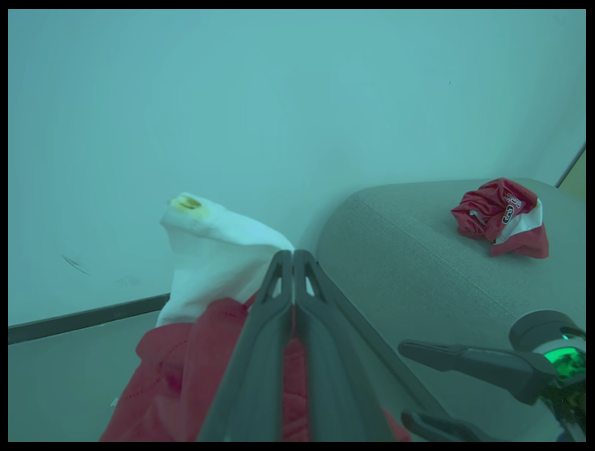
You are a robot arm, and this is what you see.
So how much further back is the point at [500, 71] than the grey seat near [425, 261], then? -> approximately 226 millimetres
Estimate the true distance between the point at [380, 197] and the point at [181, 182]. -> approximately 415 millimetres
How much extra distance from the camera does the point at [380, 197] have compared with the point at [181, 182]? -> approximately 132 millimetres
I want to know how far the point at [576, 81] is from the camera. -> approximately 986 millimetres
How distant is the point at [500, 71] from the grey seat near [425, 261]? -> approximately 613 millimetres
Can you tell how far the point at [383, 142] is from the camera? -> approximately 714 millimetres
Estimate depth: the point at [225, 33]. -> approximately 420 millimetres
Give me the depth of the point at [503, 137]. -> approximately 968 millimetres
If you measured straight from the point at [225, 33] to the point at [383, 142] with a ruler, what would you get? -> approximately 438 millimetres
